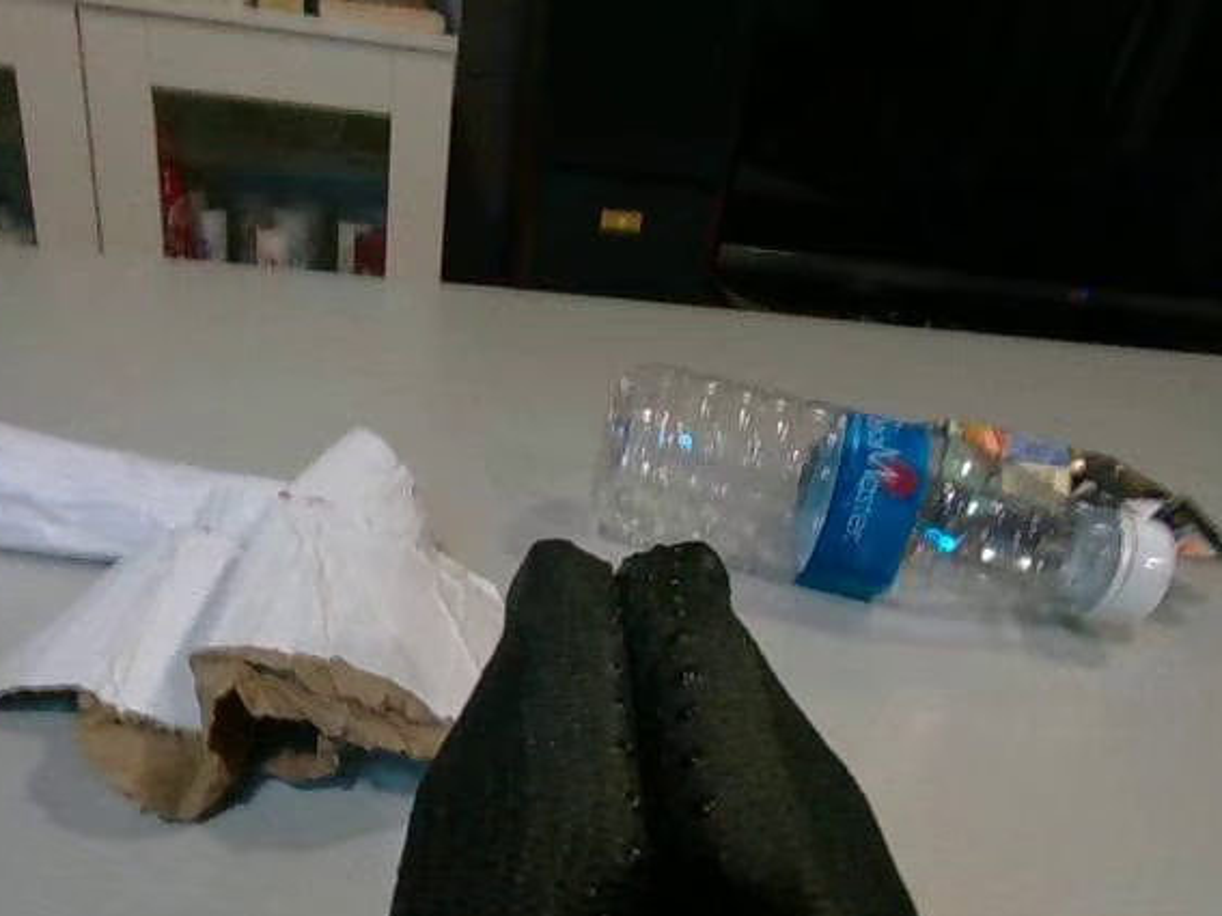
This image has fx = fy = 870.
Operator: Can you estimate how long the bottle seen at (824, 496) is? Report lengths in mm.
Robot: 152 mm
Operator: I'm wondering whether the bottle seen at (824, 496) is less wide than 72 mm.
Robot: yes
